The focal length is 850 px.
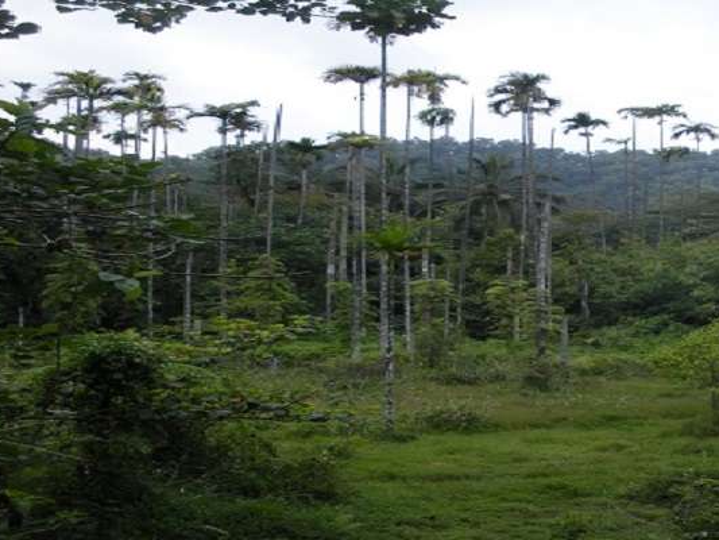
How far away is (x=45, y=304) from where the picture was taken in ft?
39.4

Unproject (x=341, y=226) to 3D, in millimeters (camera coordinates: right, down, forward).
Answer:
(-547, -1380, 26724)

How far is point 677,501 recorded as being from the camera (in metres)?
7.15

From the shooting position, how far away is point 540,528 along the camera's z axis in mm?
6374

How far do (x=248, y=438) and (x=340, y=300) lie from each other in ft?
61.3

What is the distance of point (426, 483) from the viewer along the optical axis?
25.9 feet

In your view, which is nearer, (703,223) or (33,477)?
(33,477)

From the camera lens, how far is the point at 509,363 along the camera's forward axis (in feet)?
59.8

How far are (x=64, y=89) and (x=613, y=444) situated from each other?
17.2 m

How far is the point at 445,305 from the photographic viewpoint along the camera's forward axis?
22.4m

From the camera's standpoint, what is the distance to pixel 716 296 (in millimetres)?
24546

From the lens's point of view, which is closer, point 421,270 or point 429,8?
point 429,8

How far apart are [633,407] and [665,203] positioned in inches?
1340

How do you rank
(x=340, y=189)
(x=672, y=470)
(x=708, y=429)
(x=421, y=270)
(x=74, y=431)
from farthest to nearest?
1. (x=340, y=189)
2. (x=421, y=270)
3. (x=708, y=429)
4. (x=672, y=470)
5. (x=74, y=431)

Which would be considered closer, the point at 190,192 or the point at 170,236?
the point at 170,236

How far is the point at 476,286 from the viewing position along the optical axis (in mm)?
29220

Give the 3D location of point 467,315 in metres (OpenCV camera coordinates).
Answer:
(3.57, 1.49, 27.85)

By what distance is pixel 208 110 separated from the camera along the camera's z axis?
24.0 meters

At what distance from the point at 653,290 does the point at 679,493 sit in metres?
20.3

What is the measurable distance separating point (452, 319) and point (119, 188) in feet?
84.2

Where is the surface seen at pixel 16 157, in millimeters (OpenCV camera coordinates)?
(-819, -270, 2067)

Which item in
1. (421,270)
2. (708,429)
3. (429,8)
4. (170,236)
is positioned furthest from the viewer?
(421,270)

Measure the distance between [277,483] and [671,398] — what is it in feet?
30.9
